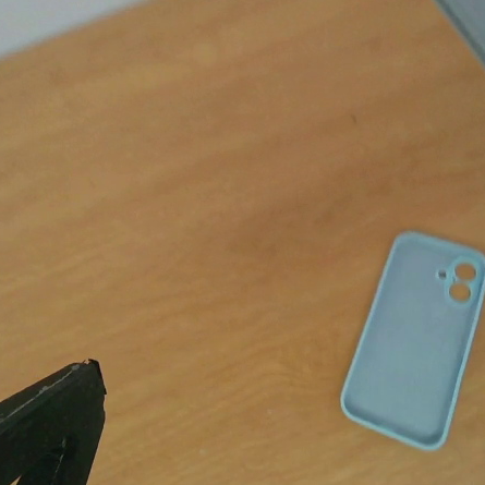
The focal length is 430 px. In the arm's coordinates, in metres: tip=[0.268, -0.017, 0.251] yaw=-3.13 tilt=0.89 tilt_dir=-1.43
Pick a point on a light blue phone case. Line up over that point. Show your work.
Light blue phone case: pixel (410, 360)
Spot straight below the gripper: (350, 416)
Error right in the image: about 0.046 m
Error up in the image: about 0.038 m
Image right, in the arm's axes = (cos(yaw), sin(yaw)) = (cos(-3.13), sin(-3.13)) = (-1.000, -0.012)
Image up, in the arm's axes = (-sin(yaw), cos(yaw)) = (0.012, -1.000)
Move = error right * image right + error up * image up = 0.046 * (-1.000, -0.012) + 0.038 * (0.012, -1.000) = (-0.046, -0.039) m
Target = tip + move = (0.268, -0.017) + (-0.046, -0.039) = (0.222, -0.056) m
Length of the move = sqrt((-0.046)^2 + (-0.039)^2) = 0.060 m
Lined up already (within 0.02 m)? 0.060 >= 0.02, so no
